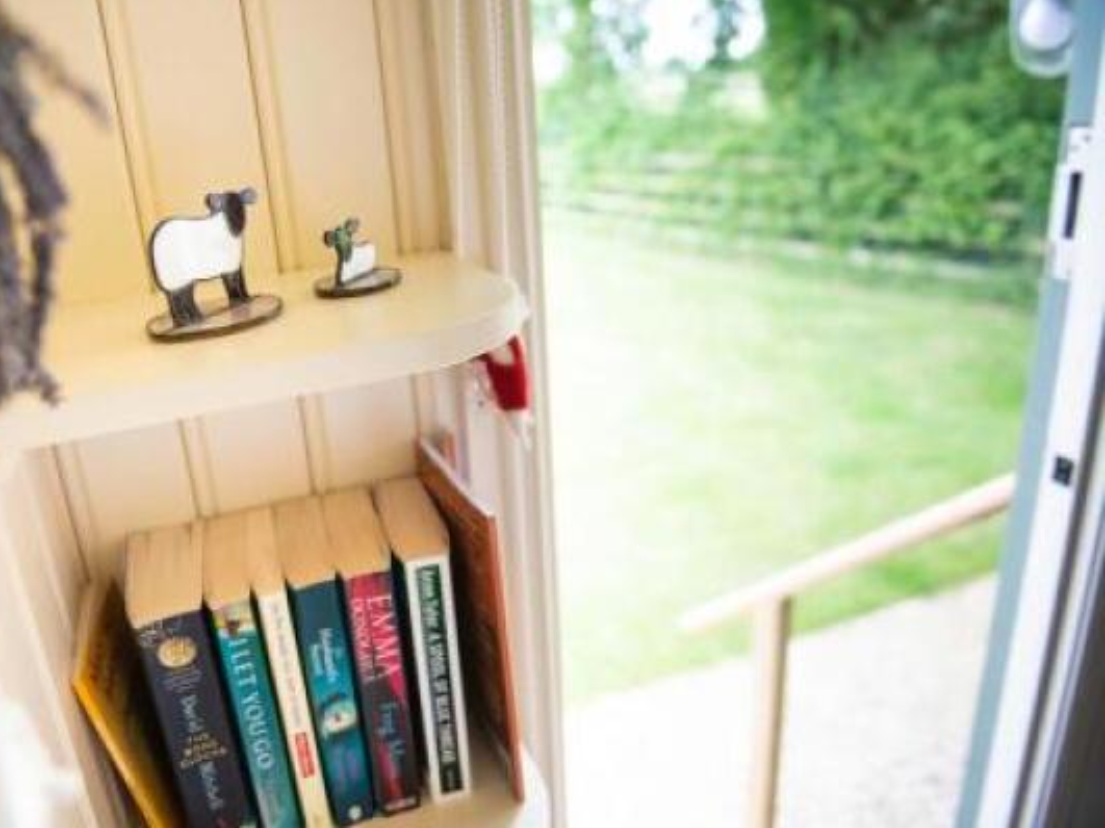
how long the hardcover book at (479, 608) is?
~26.2 cm.
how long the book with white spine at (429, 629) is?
~22.9 cm.
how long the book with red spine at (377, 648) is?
~22.8 cm.
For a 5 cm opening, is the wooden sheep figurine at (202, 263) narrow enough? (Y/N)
N.
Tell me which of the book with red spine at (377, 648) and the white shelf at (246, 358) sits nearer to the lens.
The white shelf.
